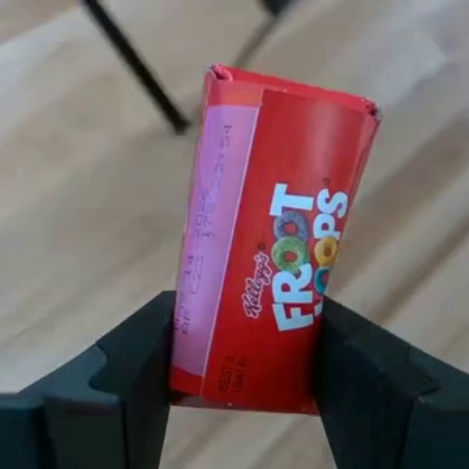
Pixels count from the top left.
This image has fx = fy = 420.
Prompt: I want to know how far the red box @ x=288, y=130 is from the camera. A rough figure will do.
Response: I'd estimate 8cm.

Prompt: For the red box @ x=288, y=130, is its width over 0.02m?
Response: Yes

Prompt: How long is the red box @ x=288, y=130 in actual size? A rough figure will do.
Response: I'd put the red box @ x=288, y=130 at 6cm.

